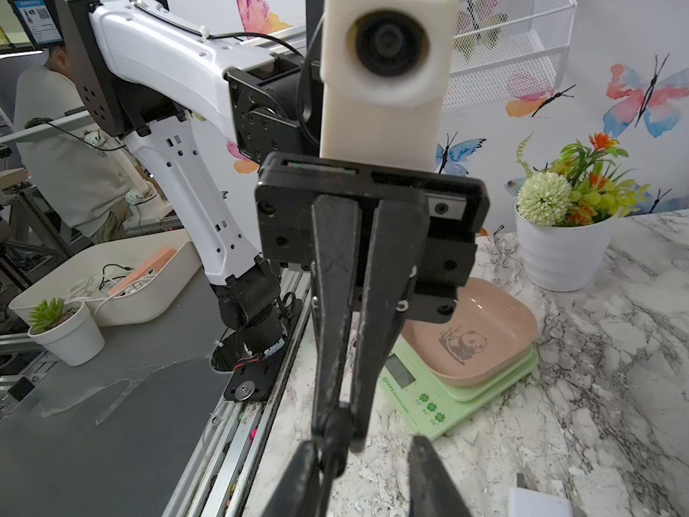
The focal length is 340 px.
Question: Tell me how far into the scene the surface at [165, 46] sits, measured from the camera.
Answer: Roughly 26.6 centimeters

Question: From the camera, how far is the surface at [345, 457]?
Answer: Roughly 8.8 centimeters

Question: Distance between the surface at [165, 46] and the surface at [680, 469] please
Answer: Roughly 55.2 centimeters

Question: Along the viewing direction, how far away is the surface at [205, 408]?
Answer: Roughly 50.1 centimeters

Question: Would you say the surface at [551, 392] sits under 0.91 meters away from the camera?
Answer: Yes

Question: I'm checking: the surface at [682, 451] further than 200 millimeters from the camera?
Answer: Yes

